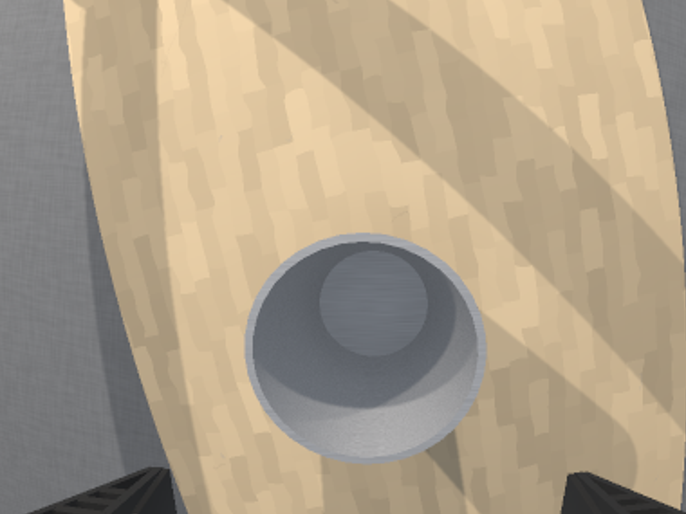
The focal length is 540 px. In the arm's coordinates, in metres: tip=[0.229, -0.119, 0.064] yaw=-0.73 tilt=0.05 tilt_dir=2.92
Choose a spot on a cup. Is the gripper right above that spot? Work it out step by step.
Cup: pixel (365, 348)
Going straight down, the gripper lands at: (384, 318)
Gap right in the image ~ -0.009 m
Gap up in the image ~ -0.016 m
Image right, in the arm's axes = (cos(yaw), sin(yaw)) = (cos(-0.73), sin(-0.73)) = (0.745, -0.667)
Image up, in the arm's axes = (-sin(yaw), cos(yaw)) = (0.667, 0.745)
Move = gap right * image right + gap up * image up = -0.009 * (0.745, -0.667) + (-0.016) * (0.667, 0.745) = (-0.017, -0.006) m
New position = tip + move = (0.229, -0.119) + (-0.017, -0.006) = (0.212, -0.125) m
Distance to move = sqrt((-0.017)**2 + (-0.006)**2) = 0.018 m
Lined up (within 0.02 m)? 0.018 < 0.02, so yes
